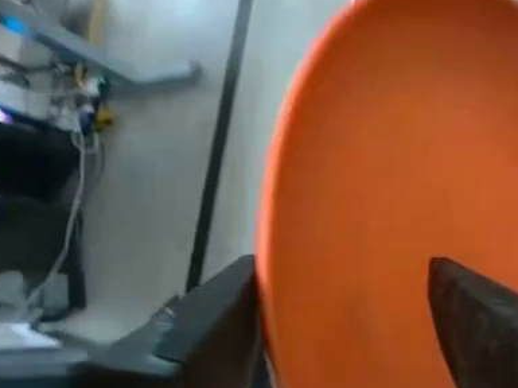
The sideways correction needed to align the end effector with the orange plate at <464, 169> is 5 cm to the right.
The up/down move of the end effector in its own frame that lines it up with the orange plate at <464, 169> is 1 cm up.
